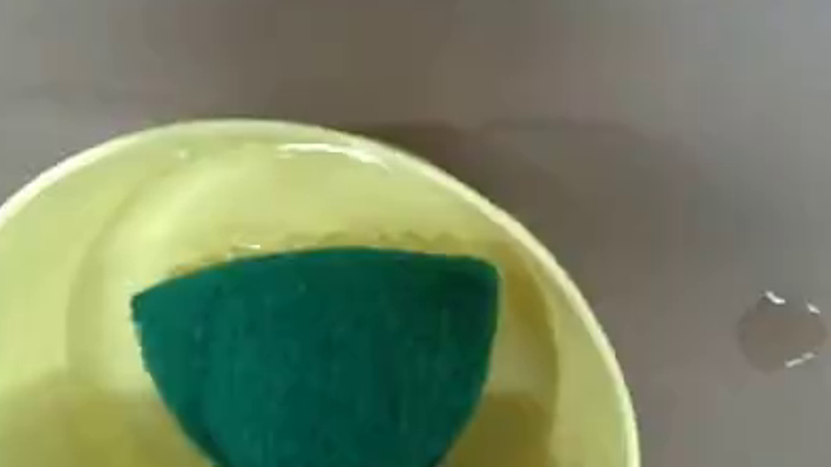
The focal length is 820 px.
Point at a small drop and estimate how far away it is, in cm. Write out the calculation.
Position in the image: (783, 330)
Edge pixels: (737, 322), (821, 347)
Size in the image = sqrt((821 - 737)**2 + (347 - 322)**2) = 88 px
Actual size ~ 1.8 cm
Depth = focal length * actual size / size in the image = 820 * 1.8 / 88 = 16.8 cm
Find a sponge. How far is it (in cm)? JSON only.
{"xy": [314, 375], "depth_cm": 12.9}
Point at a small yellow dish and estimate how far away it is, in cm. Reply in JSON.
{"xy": [20, 438], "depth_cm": 15.4}
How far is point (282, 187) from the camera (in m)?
0.16
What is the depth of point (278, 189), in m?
0.16
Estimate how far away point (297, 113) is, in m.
0.16
